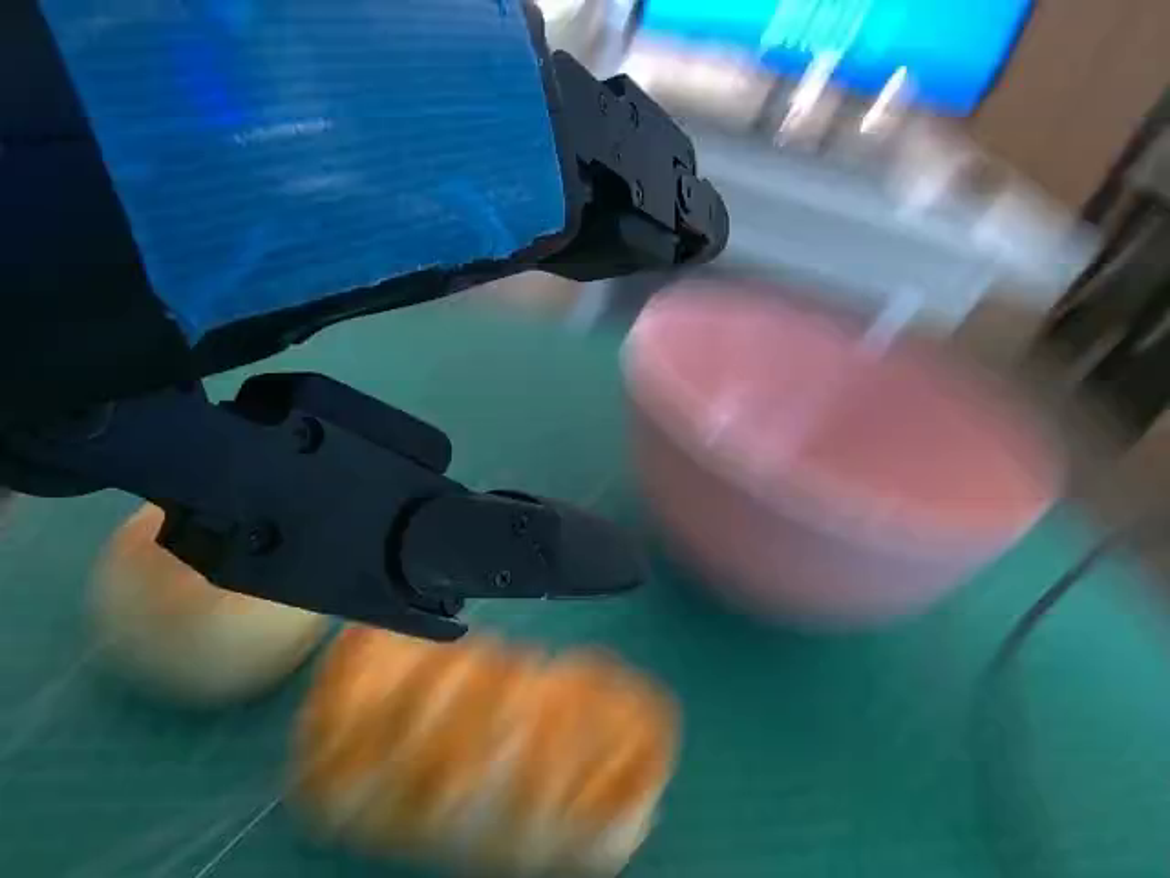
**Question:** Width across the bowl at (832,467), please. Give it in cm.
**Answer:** Somewhere near 15.4 centimeters.

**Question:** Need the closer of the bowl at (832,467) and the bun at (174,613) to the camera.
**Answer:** The bun, it seems.

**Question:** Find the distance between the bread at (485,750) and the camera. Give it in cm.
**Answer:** Depth: 19.0 centimeters.

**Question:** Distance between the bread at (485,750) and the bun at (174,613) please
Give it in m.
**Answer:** They're about 0.103 meters apart.

